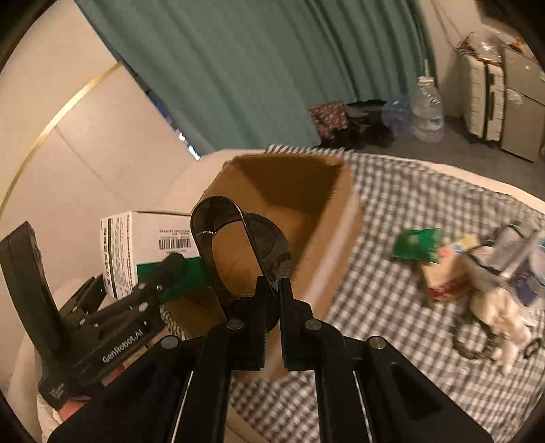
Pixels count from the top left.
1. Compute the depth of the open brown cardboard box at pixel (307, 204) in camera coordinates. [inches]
14.8 inches
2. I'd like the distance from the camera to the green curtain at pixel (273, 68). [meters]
0.963 meters
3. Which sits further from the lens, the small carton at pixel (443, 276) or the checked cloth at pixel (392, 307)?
the checked cloth
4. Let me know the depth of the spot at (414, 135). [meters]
1.115 meters
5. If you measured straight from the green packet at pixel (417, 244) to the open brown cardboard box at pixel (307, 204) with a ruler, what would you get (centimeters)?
20.4 centimeters
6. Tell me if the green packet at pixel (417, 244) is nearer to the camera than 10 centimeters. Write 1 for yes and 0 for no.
0
